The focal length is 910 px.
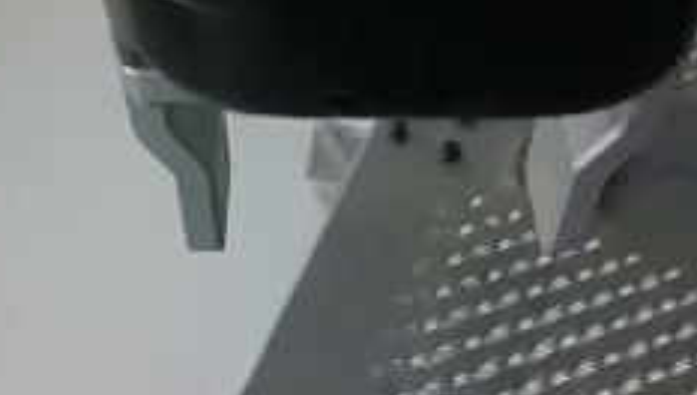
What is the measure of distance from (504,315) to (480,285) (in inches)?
0.71

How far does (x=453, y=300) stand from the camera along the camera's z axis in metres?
0.42

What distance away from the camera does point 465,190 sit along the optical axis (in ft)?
1.52

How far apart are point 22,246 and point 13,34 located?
0.14m

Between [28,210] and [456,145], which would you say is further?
[456,145]

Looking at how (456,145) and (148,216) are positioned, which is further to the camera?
(456,145)

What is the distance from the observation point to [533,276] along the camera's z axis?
43.8 centimetres

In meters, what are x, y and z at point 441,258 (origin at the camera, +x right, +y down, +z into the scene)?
(0.044, 0.029, 0.436)

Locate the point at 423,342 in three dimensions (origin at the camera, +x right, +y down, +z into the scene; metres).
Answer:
(0.033, 0.065, 0.406)

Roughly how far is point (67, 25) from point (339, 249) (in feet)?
0.69

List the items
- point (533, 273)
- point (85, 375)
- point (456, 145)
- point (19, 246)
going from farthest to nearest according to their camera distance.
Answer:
point (456, 145) > point (533, 273) > point (19, 246) > point (85, 375)

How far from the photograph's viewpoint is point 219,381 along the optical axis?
1.252 ft

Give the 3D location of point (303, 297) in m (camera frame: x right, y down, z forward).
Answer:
(-0.020, 0.045, 0.410)

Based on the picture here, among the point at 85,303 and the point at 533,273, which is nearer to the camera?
the point at 85,303

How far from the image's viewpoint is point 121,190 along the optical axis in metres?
0.44

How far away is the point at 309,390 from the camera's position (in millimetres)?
383

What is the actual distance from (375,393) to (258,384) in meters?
0.05

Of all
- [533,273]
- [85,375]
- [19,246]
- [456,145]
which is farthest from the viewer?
[456,145]

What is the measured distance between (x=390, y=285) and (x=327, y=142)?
0.320 ft

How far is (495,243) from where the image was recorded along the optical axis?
0.45 m

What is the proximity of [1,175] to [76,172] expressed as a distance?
0.114 ft

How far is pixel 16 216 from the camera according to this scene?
41.8 cm

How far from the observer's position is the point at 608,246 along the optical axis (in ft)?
1.50
